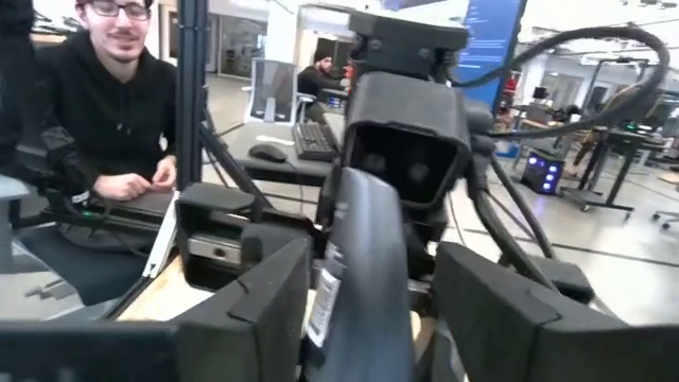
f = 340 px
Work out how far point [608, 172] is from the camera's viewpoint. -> Point [608, 172] sits 491.1cm from the camera.
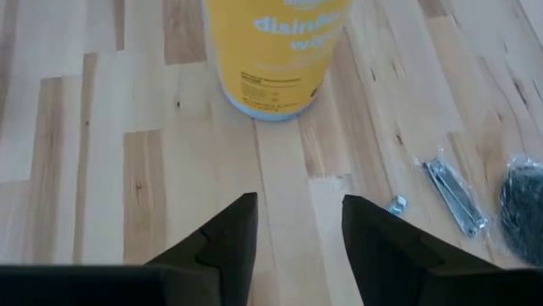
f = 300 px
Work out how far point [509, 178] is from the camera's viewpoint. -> Point [509, 178] sits 30.2cm from the camera.
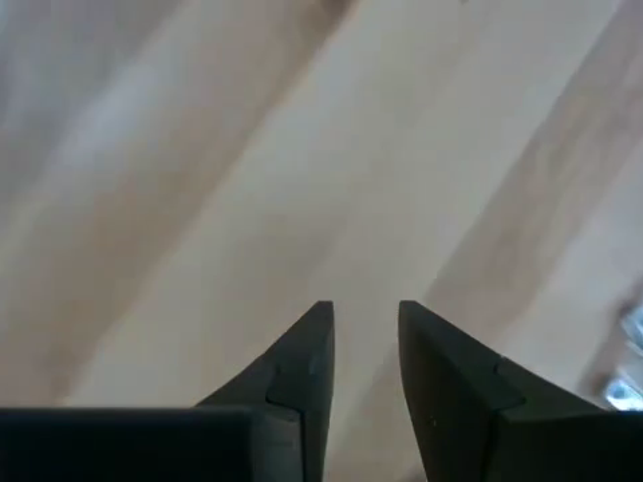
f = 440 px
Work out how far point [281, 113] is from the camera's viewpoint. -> Point [281, 113] sits 15.3cm from the camera.
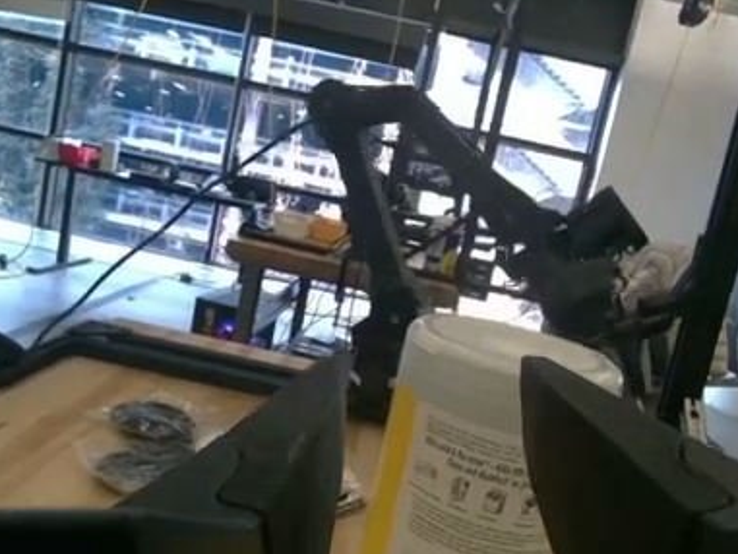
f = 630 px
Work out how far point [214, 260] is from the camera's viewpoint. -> Point [214, 260] sits 467.3cm from the camera.
